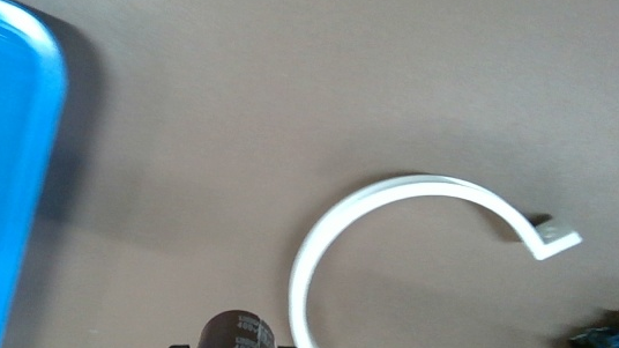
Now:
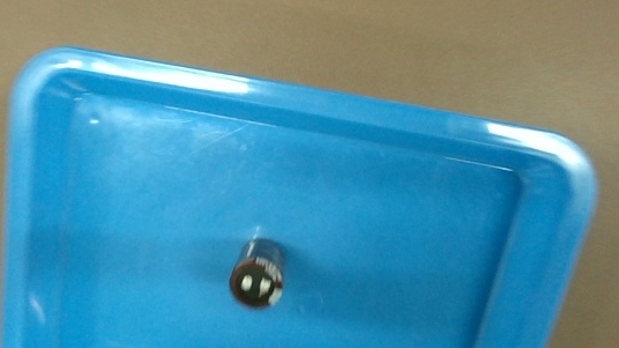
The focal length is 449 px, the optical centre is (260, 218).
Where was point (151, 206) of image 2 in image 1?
out of view
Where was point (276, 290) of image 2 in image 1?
out of view
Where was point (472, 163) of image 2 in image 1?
[0, 40]
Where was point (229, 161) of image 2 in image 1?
out of view
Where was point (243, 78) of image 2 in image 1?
out of view
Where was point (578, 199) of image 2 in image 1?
[45, 83]
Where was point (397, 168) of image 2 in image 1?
out of view
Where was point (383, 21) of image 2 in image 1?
out of view
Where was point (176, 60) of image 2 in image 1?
out of view
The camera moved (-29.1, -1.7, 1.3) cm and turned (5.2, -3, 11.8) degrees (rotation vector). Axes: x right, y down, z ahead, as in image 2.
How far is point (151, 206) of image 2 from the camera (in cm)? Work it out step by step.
In image 1: out of view, so can't triangulate
Depth by eye: about 29.4 cm
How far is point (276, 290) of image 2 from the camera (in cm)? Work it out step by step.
In image 1: out of view, so can't triangulate
Depth by eye: about 24.3 cm
